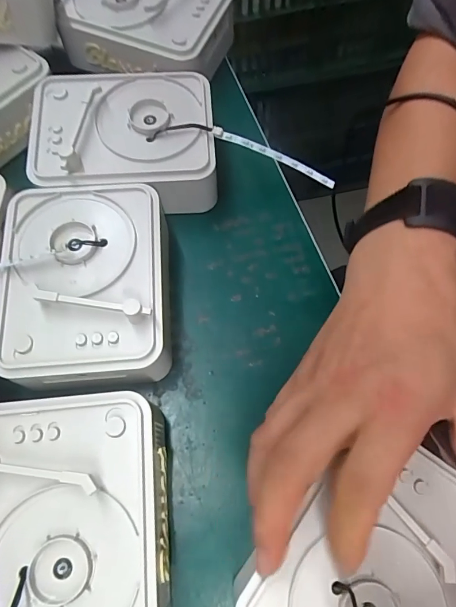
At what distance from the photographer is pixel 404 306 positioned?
19.8cm

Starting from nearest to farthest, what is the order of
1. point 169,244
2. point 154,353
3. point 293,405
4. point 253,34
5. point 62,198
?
point 293,405 → point 154,353 → point 62,198 → point 169,244 → point 253,34

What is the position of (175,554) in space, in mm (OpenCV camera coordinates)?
(-30, 144, 227)

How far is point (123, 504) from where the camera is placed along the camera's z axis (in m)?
0.20

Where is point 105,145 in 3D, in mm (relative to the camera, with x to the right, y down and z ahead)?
(-83, -107, 286)

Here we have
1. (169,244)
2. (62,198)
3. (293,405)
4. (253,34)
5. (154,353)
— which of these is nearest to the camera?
(293,405)

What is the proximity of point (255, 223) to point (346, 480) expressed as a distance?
0.647ft

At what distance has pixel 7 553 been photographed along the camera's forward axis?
0.19 metres

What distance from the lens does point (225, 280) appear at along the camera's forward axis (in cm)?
29.2

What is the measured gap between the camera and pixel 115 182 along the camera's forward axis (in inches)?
10.85

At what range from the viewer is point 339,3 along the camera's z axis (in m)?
0.71

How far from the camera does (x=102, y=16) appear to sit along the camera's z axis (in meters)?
0.33

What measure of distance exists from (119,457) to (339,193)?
1111 mm

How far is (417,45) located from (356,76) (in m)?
0.61

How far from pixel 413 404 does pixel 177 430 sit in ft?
0.47

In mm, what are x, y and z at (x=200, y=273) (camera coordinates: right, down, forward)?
(-20, -21, 295)

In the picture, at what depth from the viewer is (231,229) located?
1.016 feet

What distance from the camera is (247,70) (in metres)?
0.81

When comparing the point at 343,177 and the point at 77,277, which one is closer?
the point at 77,277

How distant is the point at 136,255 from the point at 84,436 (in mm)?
110

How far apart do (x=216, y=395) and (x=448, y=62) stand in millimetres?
257

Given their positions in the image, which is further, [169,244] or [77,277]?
[169,244]

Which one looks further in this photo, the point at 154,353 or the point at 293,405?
the point at 154,353
